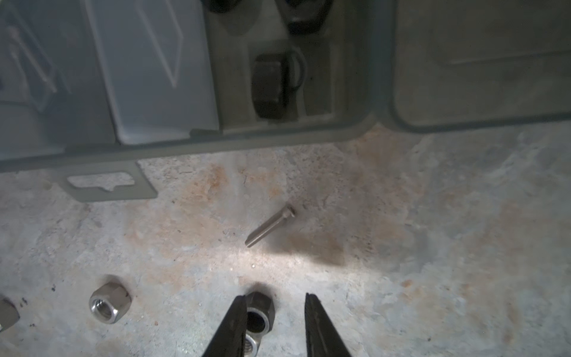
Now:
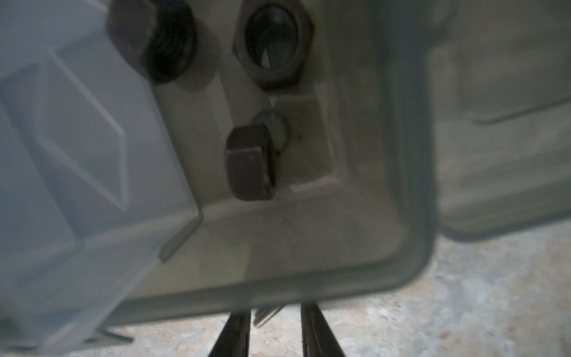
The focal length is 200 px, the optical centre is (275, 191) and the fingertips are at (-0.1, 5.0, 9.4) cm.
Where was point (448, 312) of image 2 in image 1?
[412, 260]
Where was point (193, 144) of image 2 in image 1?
[226, 71]
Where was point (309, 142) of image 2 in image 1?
[318, 84]
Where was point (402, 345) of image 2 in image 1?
[369, 287]
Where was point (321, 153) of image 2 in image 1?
[325, 94]
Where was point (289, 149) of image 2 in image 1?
[302, 87]
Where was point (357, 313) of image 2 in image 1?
[333, 249]
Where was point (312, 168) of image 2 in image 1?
[316, 105]
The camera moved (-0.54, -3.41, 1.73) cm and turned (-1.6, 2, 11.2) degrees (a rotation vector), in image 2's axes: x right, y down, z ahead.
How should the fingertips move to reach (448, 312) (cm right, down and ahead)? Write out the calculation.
Match in image 1: (412, 260)
Lens distortion: small
Corrected for the turn = (412, 260) rotated by (1.6, -2, -11.2) degrees = (411, 226)
Shift in y = 226 − 312 = -86 px
Pixels from centre = 226 − 191 = 35 px
Depth = (focal length × move down − pixels from centre × move ahead) ÷ shift = (200 × (-3.41) − 35 × 1.73) ÷ (-86) = (-682 − 60.55) ÷ (-86) = -742.55 ÷ (-86) = 8.6 cm
Right of the camera ≈ 7.5 cm
Down from the camera ≈ 4.9 cm
Offset = (right, down, depth) − fingertips = (7.5, 4.9, 8.6) − (-0.1, 5.0, 9.4) = (7.6, -0.1, -0.8) cm
Would the fingertips close on that exact spot? no
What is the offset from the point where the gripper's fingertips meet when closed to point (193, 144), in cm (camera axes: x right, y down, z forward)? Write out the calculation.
Match in image 1: (226, 71)
Lens distortion: small, but non-square pixels can throw off triangulation
Estimated depth ≈ 7.9 cm
Right of the camera ≈ -3.2 cm
Down from the camera ≈ -1.7 cm
Offset = (right, down, depth) − fingertips = (-3.2, -1.7, 7.9) − (-0.1, 5.0, 9.4) = (-3.1, -6.7, -1.5) cm
Would the fingertips close on that exact spot? no
